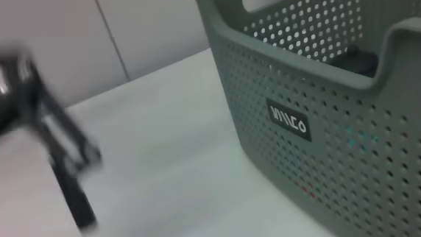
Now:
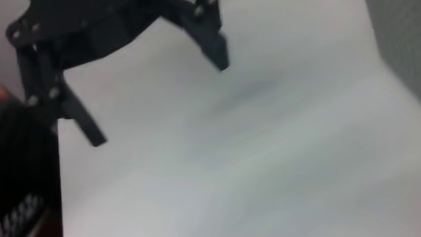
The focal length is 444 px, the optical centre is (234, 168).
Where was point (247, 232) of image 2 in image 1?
out of view
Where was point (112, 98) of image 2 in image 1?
[5, 186]
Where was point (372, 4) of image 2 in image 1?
[230, 104]
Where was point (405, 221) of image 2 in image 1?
out of view
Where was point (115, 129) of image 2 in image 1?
[4, 211]
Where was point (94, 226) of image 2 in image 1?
out of view
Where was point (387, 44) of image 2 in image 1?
[243, 135]
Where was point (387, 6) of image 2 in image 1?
[238, 103]
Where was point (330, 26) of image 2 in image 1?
[208, 131]
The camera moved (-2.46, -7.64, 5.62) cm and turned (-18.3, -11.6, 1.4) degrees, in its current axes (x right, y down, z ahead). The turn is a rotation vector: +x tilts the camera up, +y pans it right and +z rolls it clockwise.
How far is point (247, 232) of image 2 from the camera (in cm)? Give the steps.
In image 1: out of view, so can't triangulate
Estimated depth ≈ 34.9 cm
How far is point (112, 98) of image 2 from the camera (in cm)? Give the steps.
In image 1: (5, 186)
Lens distortion: small
Without the rotation = (5, 186) rotated by (18.3, 11.6, -1.4) degrees = (103, 49)
Shift in y = 49 - 98 = -49 px
Pixels from centre = 49 - 168 = -119 px
Depth = (focal length × move down - pixels from centre × move ahead) / shift = (444 × (-7.64) - (-119) × 5.62) / (-49) = (-3392.16 - (-668.78)) / (-49) = -2723.38 / (-49) = 55.6 cm
